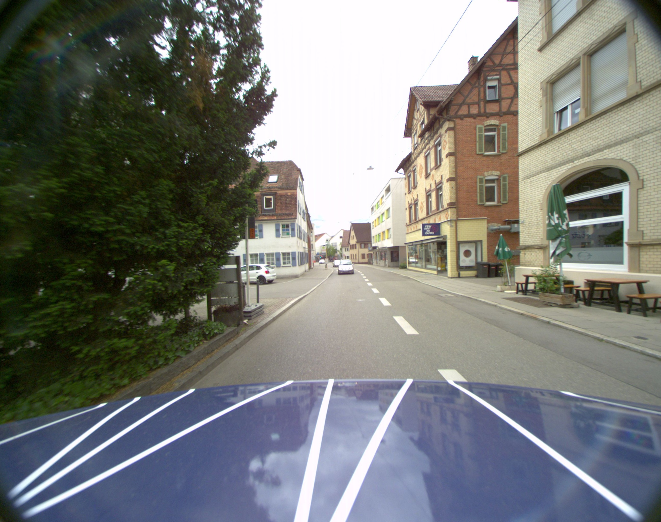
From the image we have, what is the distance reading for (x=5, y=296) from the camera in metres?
2.12

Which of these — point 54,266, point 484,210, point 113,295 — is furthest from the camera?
point 484,210

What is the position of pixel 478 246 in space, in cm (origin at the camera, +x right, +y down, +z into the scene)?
(991, -113, 1564)

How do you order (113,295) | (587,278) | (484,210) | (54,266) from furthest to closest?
1. (484,210)
2. (587,278)
3. (113,295)
4. (54,266)

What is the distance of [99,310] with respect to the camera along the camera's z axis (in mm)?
2567

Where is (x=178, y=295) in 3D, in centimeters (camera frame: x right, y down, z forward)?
(-177, 37, 269)

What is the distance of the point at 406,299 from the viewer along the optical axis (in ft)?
31.6

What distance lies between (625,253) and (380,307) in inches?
265

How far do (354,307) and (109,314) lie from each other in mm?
6927

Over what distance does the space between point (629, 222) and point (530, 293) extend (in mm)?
3656

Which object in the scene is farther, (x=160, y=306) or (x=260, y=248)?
(x=260, y=248)

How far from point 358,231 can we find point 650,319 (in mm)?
57712

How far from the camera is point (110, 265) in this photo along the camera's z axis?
83.7 inches

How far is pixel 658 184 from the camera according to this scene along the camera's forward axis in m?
5.61

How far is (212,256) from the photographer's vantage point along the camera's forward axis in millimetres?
3642

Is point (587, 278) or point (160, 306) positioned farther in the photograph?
point (587, 278)

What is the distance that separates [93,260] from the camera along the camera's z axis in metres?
2.08

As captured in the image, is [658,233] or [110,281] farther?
[658,233]

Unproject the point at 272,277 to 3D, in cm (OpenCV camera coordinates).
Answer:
(-427, 104, 1682)

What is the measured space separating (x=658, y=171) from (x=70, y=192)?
10.7 metres

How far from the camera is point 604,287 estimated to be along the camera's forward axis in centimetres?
673

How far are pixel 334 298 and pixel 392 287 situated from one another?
4971mm

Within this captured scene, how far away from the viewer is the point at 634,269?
20.0ft
